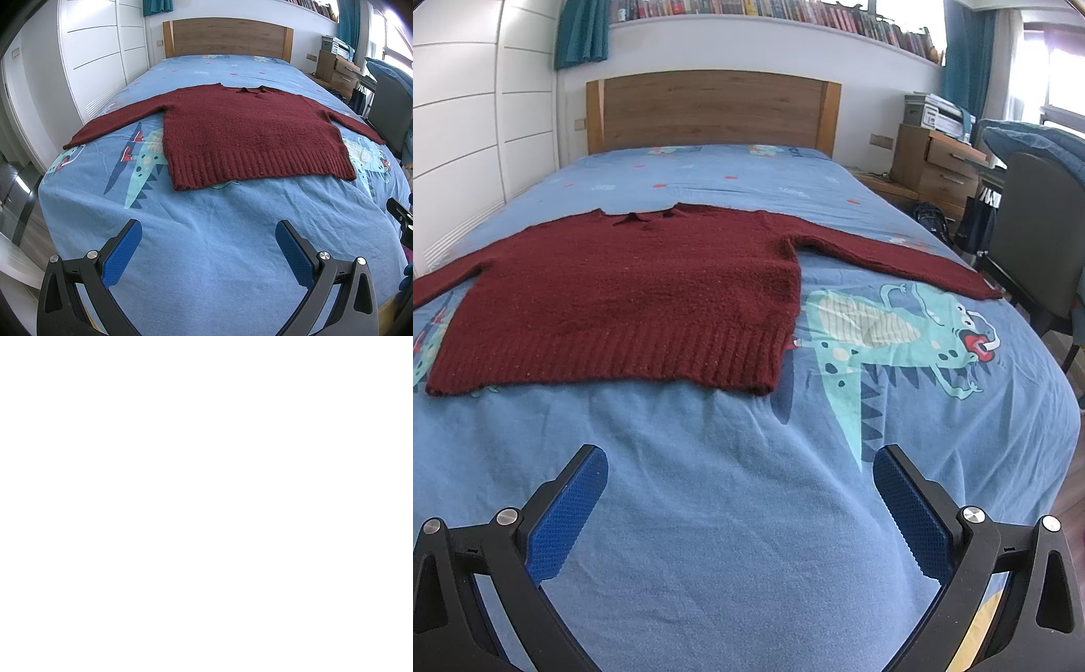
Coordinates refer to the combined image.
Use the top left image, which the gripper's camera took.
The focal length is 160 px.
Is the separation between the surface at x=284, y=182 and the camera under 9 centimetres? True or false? false
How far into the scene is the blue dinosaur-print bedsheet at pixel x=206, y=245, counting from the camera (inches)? approx. 6.6 inches
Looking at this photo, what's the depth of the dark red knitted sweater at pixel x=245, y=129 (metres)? approx. 0.299 metres
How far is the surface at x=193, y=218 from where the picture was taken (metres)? approx. 0.190 metres
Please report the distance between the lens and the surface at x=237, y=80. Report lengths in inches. approx. 24.4 inches
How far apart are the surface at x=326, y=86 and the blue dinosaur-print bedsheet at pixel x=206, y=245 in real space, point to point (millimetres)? approx. 1960 millimetres
